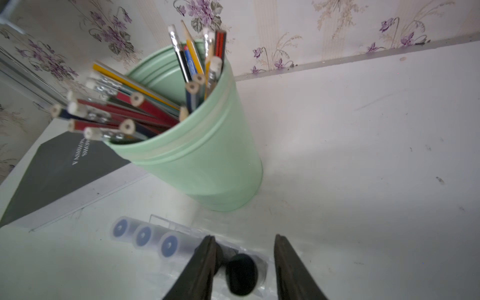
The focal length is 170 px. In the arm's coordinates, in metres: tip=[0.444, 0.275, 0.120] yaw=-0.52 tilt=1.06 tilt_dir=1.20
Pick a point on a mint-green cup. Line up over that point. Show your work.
Mint-green cup: pixel (207, 156)
Where the gripper would land: (268, 256)
Error right in the image ≈ -0.024 m
Error up in the image ≈ 0.053 m
Image right, in the arm's axes = (cos(yaw), sin(yaw)) = (cos(-0.52), sin(-0.52)) = (0.868, -0.497)
Image up, in the arm's axes = (-sin(yaw), cos(yaw)) = (0.497, 0.868)
Move = error right * image right + error up * image up = -0.024 * (0.868, -0.497) + 0.053 * (0.497, 0.868) = (0.006, 0.058) m
Target = tip + move = (0.444, 0.275) + (0.006, 0.058) = (0.450, 0.333) m
Distance to move = sqrt(0.006^2 + 0.058^2) = 0.058 m
Lined up to begin with (within 0.02 m)? 0.058 >= 0.02, so no
